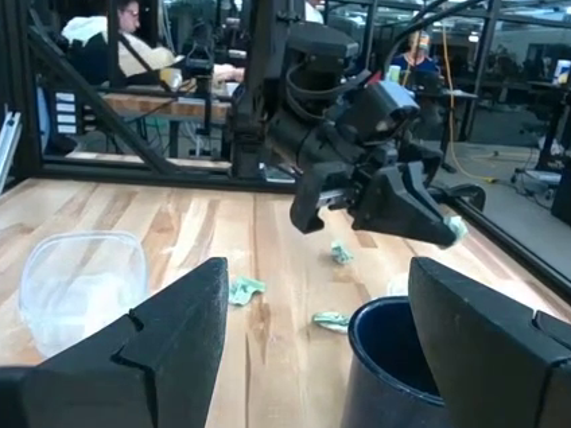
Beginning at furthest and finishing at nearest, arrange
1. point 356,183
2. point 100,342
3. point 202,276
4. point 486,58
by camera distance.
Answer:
point 486,58 > point 356,183 > point 202,276 > point 100,342

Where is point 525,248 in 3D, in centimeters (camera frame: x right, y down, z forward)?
(32.2, 4.6, 58.2)

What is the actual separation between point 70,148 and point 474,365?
86.7 cm

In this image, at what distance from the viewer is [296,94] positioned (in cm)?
38.7

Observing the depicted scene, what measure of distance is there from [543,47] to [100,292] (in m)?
4.845

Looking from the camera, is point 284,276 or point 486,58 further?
point 486,58

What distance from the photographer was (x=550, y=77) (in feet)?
13.526

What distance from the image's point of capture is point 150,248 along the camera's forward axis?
51.9 cm

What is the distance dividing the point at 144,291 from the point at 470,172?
4371mm

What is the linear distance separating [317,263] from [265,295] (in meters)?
0.100

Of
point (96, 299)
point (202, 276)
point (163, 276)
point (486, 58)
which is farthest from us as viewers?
point (486, 58)

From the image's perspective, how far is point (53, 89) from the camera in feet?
2.351

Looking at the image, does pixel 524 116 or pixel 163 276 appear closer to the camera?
pixel 163 276

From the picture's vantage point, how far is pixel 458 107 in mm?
4362

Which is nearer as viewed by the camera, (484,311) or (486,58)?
(484,311)

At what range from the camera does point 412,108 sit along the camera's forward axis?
0.350 metres

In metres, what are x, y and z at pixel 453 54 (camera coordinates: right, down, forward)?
(1.611, -1.535, 4.153)

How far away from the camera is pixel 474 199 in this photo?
773 mm

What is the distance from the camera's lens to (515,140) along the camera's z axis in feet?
14.840

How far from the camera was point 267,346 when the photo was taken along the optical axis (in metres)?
0.370

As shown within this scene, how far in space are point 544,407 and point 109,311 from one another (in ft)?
1.280

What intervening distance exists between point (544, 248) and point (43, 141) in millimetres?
2896

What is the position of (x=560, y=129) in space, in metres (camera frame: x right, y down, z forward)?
(2.404, -0.735, 3.769)
